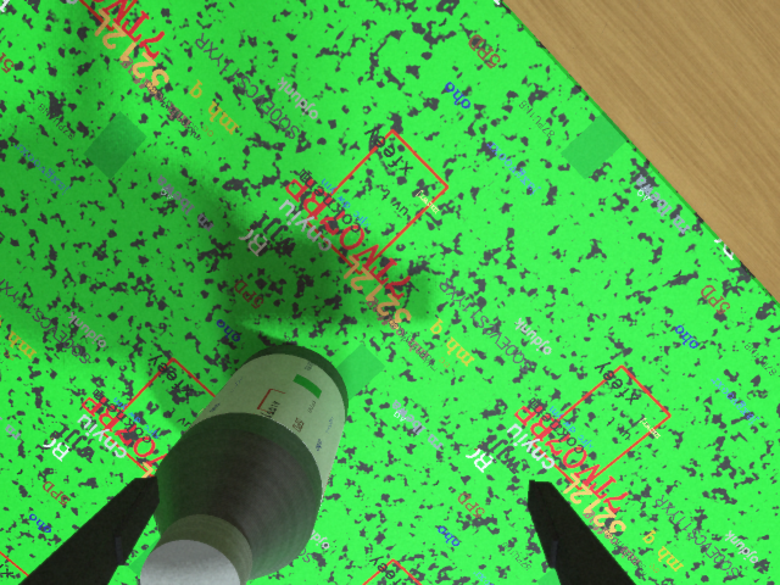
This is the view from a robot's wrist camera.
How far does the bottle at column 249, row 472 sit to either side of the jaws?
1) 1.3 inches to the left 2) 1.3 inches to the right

1)

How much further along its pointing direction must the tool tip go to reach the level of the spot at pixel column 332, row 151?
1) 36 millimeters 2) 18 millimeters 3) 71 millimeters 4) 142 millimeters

4)

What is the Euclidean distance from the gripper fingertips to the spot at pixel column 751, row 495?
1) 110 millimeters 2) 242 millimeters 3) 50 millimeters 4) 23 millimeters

2)

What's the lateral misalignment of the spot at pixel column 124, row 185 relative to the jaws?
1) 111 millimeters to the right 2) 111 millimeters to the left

2)

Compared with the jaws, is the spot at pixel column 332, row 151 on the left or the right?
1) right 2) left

2)

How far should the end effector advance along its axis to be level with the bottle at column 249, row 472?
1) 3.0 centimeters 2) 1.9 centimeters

1)

